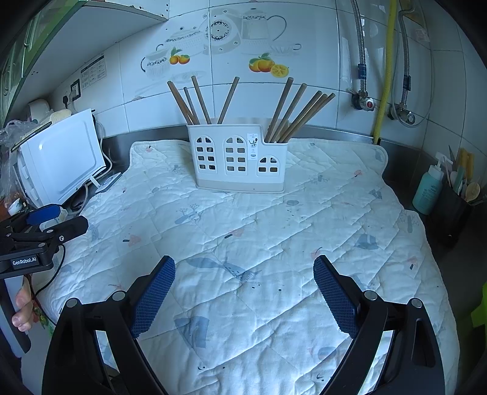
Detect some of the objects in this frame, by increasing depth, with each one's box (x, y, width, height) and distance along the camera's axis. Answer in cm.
white quilted mat: [40, 139, 419, 256], 19.0 cm
brown wooden chopstick: [270, 83, 37, 60], 21.7 cm
brown wooden chopstick: [276, 91, 47, 51], 22.2 cm
brown wooden chopstick: [279, 93, 56, 50], 23.9 cm
brown wooden chopstick: [167, 81, 27, 44], 30.5 cm
white plastic utensil holder: [187, 118, 100, 75], 35.0 cm

